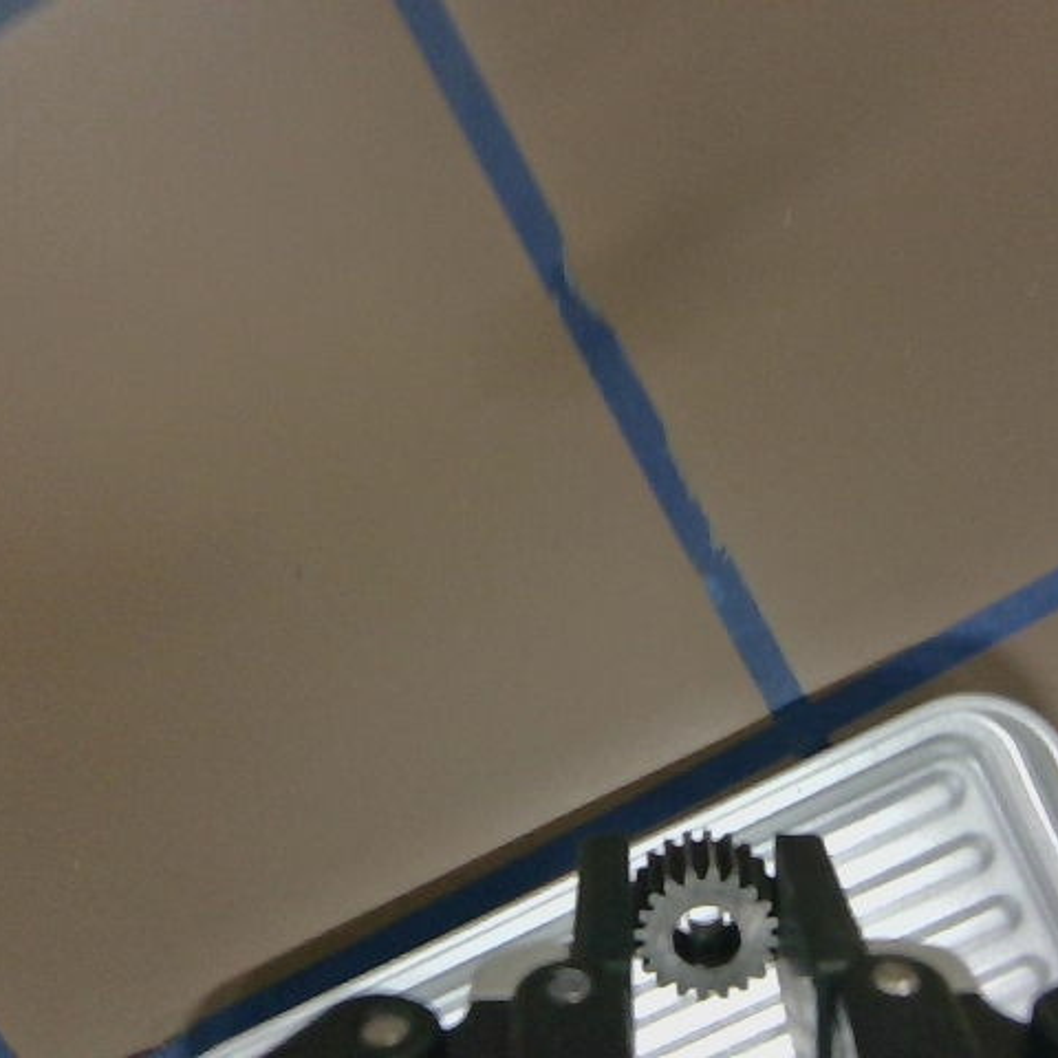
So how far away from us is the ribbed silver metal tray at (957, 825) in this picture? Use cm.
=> ~26.7 centimetres
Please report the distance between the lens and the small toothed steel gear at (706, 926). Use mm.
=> ~140 millimetres
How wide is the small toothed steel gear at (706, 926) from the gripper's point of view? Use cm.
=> ~1.7 centimetres
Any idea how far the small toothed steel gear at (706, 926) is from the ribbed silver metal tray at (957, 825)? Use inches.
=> ~5.9 inches
